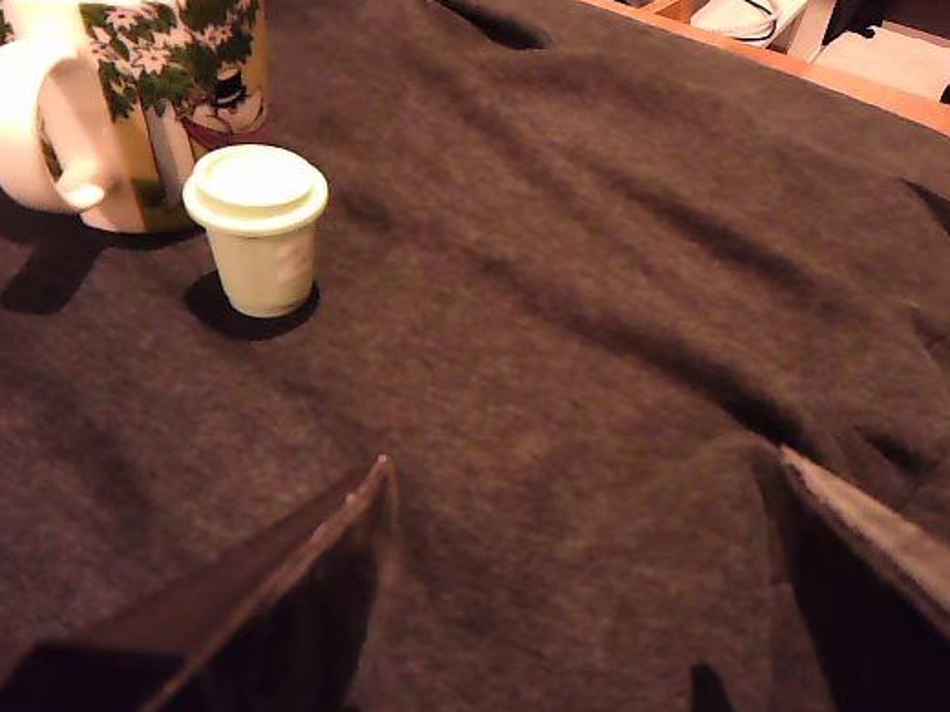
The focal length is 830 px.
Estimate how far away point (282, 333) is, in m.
0.241
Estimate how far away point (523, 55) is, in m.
0.385
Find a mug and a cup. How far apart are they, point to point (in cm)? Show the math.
Mug: pixel (121, 15), depth ≈ 22.1 cm
Cup: pixel (258, 198), depth ≈ 22.1 cm
Difference across the image ≈ 6.0 cm
Depth difference = 22.1 - 22.1 = 0.0 cm
Distance = √(difference across the image² + depth difference²) = √(6.0² + 0.0²) = 6.0 cm
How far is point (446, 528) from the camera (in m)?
0.197
